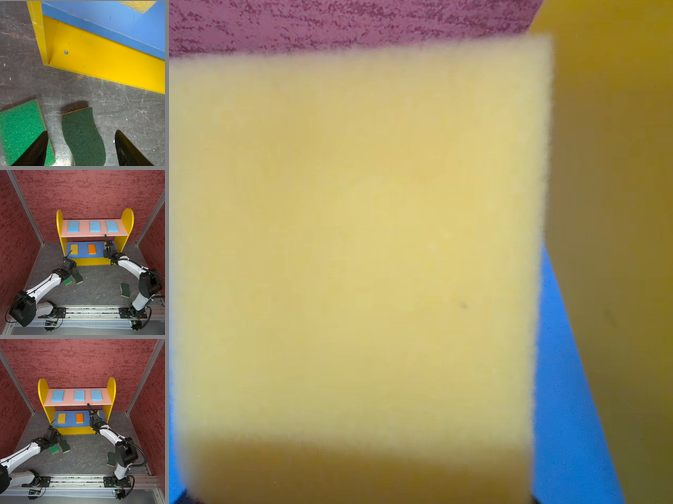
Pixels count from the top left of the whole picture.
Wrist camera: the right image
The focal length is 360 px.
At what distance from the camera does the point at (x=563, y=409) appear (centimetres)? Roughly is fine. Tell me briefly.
Maybe 14 centimeters.

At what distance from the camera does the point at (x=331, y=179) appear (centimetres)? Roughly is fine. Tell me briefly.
Maybe 6 centimeters.

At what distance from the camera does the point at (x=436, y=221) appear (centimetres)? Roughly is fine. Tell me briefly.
Maybe 6 centimeters.

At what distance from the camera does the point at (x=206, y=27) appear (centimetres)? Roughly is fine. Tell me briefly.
Maybe 29 centimeters.

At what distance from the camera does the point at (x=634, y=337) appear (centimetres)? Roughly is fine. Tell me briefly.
Maybe 13 centimeters.

